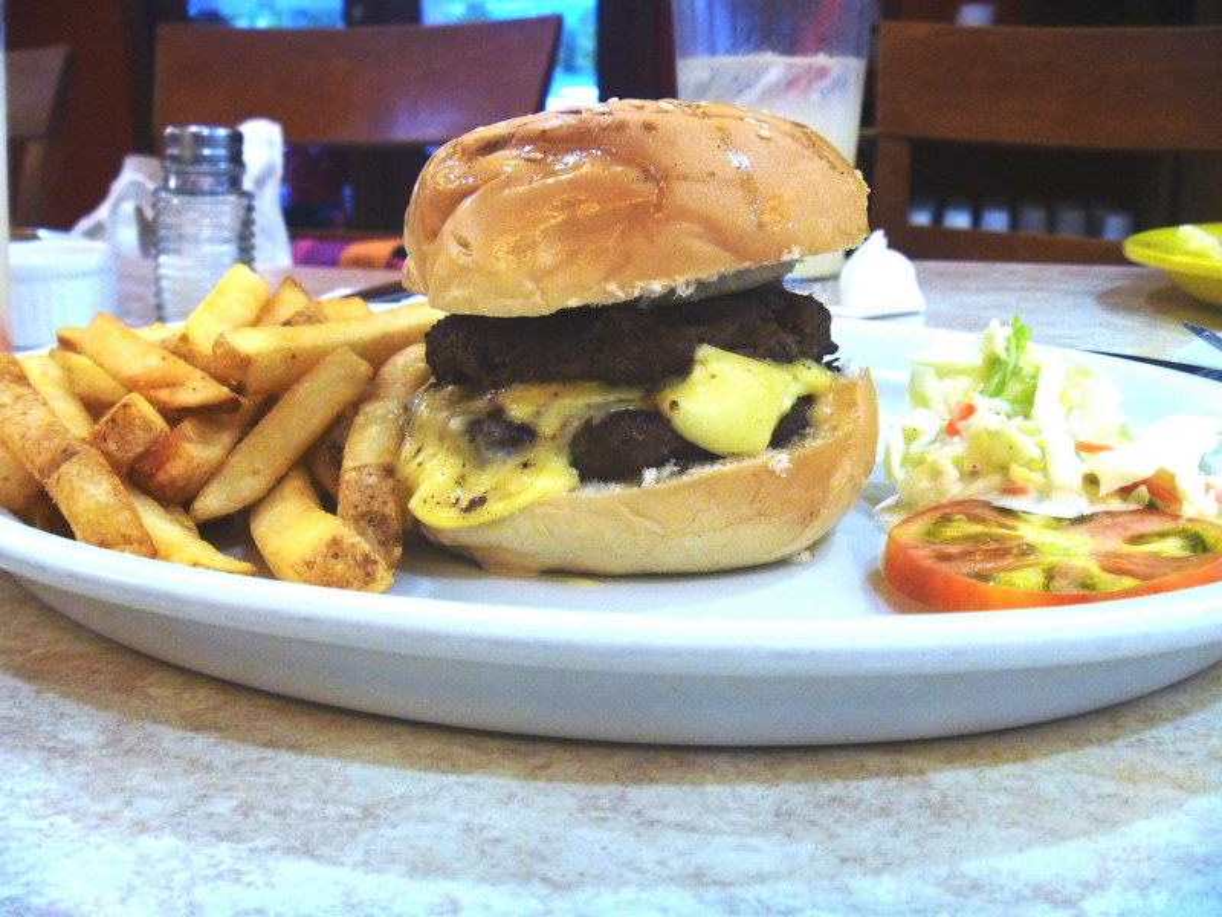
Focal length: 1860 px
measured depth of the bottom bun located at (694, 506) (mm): 425
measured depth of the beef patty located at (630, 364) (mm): 427
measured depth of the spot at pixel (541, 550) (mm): 429
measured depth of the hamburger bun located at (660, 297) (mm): 434
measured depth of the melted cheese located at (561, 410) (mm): 431
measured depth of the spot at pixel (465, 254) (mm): 421
